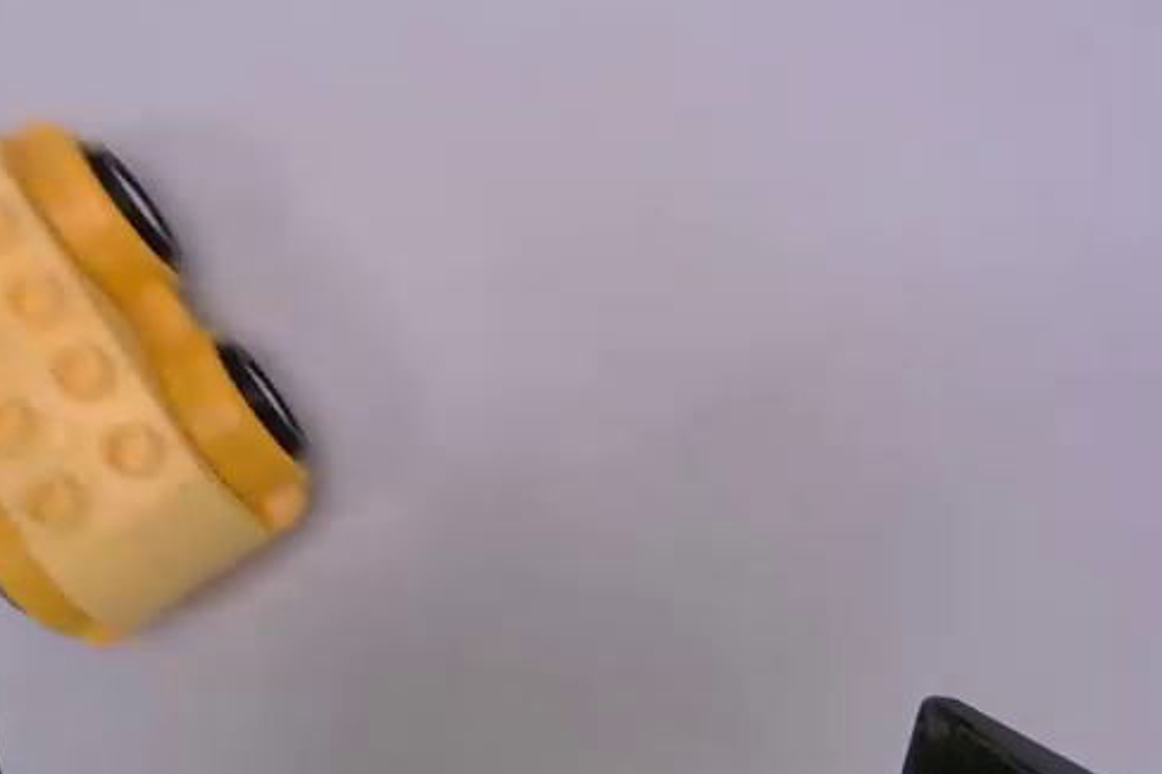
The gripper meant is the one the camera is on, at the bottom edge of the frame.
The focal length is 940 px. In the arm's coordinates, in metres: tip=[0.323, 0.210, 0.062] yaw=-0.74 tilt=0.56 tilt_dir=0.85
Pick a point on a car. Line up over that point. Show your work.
Car: at (8, 306)
Going straight down, the gripper lands at: (461, 640)
Offset right in the picture ~ -0.078 m
Offset up in the picture ~ 0.062 m
Picture right, in the arm's axes = (cos(yaw), sin(yaw)) = (cos(-0.74), sin(-0.74)) = (0.738, -0.674)
Picture up, in the arm's axes = (-sin(yaw), cos(yaw)) = (0.674, 0.738)
Move = offset right * picture right + offset up * picture up = -0.078 * (0.738, -0.674) + 0.062 * (0.674, 0.738) = (-0.016, 0.098) m
Goal = tip + move = (0.323, 0.210) + (-0.016, 0.098) = (0.307, 0.308) m
Distance to move = sqrt((-0.016)**2 + 0.098**2) = 0.099 m
Lined up to begin with (within 0.02 m)? 0.099 >= 0.02, so no
